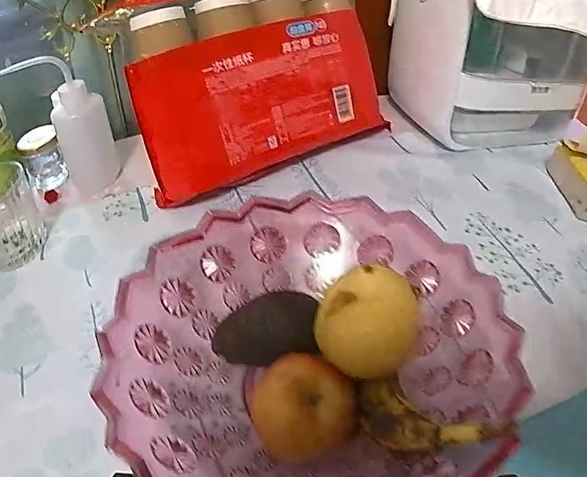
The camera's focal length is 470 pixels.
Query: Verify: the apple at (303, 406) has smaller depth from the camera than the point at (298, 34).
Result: yes
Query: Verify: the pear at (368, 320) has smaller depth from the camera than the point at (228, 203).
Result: yes
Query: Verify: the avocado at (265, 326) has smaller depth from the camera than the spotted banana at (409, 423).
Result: no
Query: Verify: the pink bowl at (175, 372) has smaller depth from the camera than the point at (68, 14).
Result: yes
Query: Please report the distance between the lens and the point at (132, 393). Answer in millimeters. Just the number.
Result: 269
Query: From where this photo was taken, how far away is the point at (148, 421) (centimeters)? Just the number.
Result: 26.1
